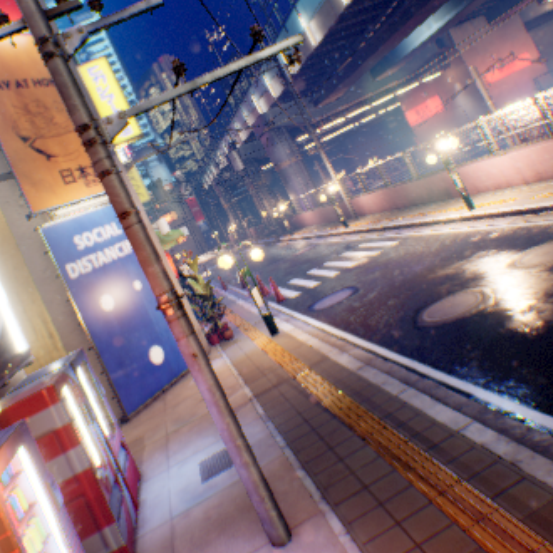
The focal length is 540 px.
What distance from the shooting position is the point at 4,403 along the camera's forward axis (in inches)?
240

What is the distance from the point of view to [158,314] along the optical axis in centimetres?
1277

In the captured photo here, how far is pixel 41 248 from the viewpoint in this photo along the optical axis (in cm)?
1093

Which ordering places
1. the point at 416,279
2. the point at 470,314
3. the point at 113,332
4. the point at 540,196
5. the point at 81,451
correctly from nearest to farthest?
the point at 81,451
the point at 470,314
the point at 113,332
the point at 416,279
the point at 540,196

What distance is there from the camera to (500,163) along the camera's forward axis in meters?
16.4

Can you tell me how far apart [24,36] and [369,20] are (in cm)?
2184

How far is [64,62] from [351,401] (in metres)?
5.45

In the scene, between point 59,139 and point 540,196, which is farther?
point 540,196

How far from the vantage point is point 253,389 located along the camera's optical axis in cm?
979

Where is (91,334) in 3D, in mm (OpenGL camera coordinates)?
(-3889, -1146, -11164)

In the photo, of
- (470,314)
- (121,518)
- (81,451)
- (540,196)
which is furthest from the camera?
(540,196)

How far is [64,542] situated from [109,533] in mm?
1596

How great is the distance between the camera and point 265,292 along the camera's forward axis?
19935 millimetres

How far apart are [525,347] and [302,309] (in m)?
8.18

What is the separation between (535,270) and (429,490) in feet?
19.2

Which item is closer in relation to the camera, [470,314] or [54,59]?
[54,59]

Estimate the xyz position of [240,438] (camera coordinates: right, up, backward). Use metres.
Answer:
(-0.36, -1.42, -5.19)

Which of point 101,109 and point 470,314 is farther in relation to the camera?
point 101,109

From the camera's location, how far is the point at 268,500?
5269 millimetres

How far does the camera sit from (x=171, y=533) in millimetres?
6394

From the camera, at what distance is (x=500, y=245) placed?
12.2 m

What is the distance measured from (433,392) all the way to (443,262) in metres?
6.36

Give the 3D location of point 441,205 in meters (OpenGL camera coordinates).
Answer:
(5.80, 2.68, -19.70)
